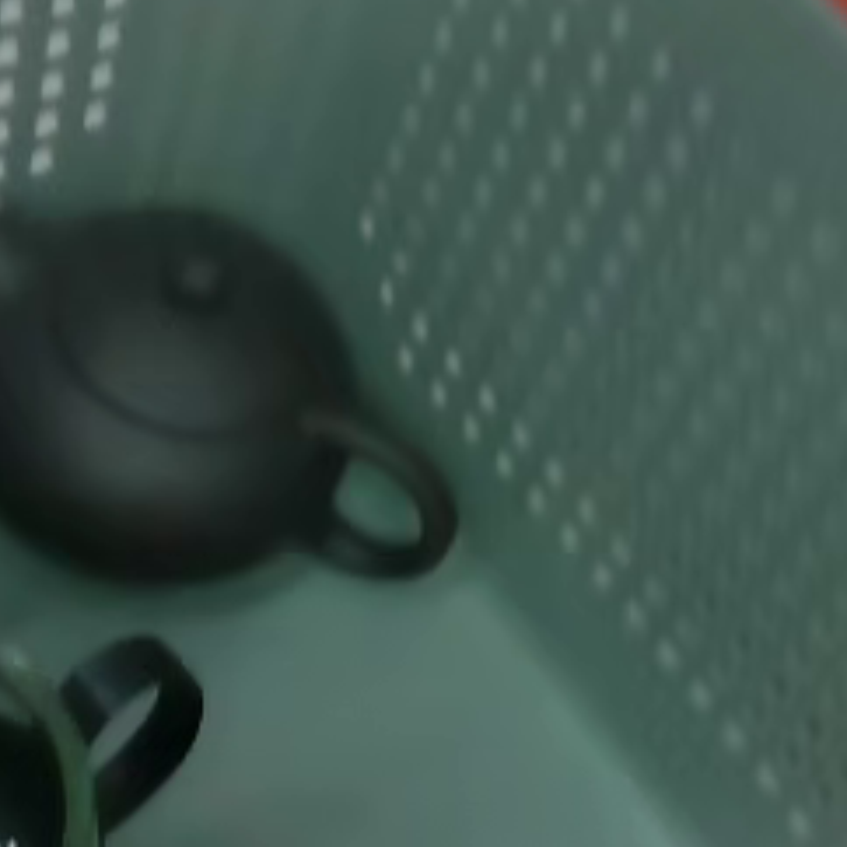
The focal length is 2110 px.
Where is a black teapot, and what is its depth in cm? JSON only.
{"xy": [152, 411], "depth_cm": 38.9}
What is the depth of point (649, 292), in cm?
37.3
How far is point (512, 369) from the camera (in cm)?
41.2
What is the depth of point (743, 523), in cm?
37.6
